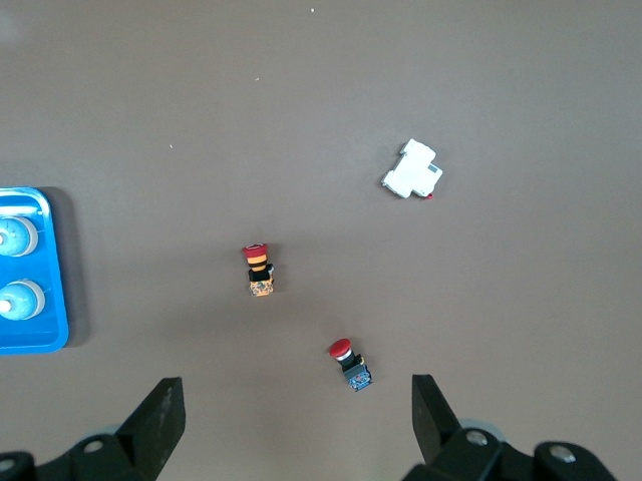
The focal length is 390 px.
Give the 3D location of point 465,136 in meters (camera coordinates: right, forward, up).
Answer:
(0.215, 0.584, 0.159)

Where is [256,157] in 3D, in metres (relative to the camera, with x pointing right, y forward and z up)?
(-0.103, 0.597, 0.130)

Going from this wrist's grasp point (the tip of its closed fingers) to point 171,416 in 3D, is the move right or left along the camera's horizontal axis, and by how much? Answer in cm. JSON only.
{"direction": "left", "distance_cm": 4.3}

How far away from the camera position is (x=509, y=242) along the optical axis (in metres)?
0.604

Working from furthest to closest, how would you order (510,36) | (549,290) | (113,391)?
(113,391), (549,290), (510,36)

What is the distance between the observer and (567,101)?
1.880 feet

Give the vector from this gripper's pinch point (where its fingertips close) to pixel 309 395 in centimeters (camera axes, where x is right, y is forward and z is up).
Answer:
(-1.2, 48.4, -19.7)

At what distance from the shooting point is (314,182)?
0.600 metres

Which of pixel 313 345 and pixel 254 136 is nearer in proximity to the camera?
pixel 254 136

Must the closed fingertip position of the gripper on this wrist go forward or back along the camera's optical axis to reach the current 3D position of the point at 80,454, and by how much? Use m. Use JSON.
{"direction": "back", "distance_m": 0.064}

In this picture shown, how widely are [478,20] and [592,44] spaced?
0.169m

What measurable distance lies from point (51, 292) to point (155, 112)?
339 mm

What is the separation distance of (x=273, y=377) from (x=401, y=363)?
0.701ft

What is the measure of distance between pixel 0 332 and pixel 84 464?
726mm

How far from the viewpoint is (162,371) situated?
2.125 feet

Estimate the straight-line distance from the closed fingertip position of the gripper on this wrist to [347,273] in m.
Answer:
0.457

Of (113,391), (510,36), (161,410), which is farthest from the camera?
(113,391)

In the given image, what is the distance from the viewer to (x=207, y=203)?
608mm

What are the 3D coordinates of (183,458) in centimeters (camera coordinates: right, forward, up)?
(-24.4, 67.0, -37.7)

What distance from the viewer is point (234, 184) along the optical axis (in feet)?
1.978

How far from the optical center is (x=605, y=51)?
1.844 ft

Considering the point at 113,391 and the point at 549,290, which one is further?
the point at 113,391

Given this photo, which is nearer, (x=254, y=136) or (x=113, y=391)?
(x=254, y=136)

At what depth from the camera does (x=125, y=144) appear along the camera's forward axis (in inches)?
23.54

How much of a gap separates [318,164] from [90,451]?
1.729ft

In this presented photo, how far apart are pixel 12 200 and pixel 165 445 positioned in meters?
0.654

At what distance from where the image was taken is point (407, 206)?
60.1 cm
